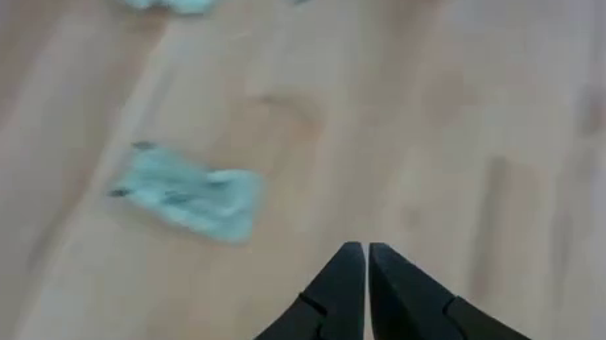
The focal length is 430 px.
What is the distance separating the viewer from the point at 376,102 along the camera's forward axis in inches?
8.72

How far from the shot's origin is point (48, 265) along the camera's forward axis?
0.591 ft

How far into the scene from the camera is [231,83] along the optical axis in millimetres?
215

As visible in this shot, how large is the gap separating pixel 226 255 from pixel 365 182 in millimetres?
73

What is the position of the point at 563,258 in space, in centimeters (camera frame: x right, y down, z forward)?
(13.2, 4.5, 20.7)

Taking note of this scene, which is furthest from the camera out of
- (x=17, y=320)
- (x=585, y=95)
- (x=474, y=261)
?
(x=585, y=95)

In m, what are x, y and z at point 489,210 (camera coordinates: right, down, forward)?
(0.094, 0.020, 0.210)

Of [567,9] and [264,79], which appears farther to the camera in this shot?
[567,9]

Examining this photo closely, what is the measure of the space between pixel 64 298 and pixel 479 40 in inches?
9.56

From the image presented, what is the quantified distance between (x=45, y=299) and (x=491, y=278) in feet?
0.641

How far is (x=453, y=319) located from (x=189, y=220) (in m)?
0.142

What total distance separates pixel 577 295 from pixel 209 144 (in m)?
0.195

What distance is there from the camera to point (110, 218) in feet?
0.619

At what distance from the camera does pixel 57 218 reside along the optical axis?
186 millimetres

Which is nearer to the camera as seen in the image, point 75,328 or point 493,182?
point 75,328

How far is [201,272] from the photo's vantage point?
186 millimetres

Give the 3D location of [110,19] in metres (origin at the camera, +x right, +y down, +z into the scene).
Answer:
(-0.093, -0.073, 0.218)

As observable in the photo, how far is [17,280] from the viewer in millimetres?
177

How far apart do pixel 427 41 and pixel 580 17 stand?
10.7cm

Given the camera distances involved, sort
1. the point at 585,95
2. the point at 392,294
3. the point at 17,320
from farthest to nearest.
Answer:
the point at 585,95 > the point at 17,320 > the point at 392,294

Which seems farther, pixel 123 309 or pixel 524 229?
pixel 524 229

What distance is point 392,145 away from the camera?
21.5cm

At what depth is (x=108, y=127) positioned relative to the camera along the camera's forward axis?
0.661ft
